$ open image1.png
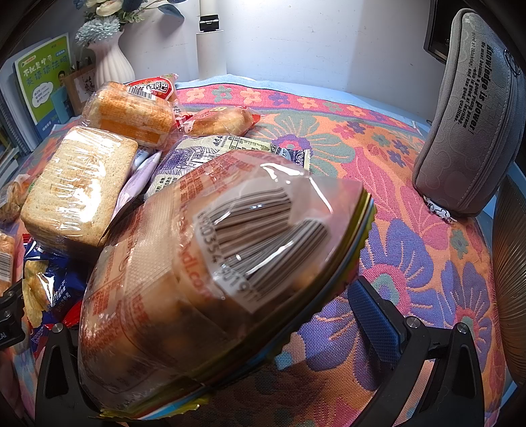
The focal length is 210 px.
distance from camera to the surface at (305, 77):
34.3 centimeters
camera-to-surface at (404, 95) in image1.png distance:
31.6 centimeters
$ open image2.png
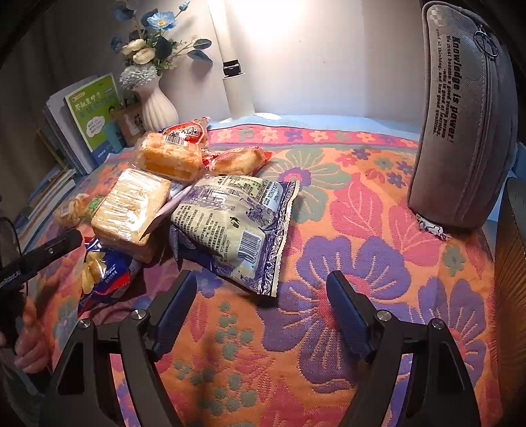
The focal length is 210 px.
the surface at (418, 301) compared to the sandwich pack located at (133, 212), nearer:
the surface at (418, 301)
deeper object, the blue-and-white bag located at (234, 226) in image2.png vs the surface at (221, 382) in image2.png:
the blue-and-white bag located at (234, 226) in image2.png
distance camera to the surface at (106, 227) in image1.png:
7.5 centimeters
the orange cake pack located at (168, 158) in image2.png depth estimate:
20.7 centimeters
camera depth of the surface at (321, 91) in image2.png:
36.7 centimeters
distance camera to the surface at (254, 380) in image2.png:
9.6 centimeters
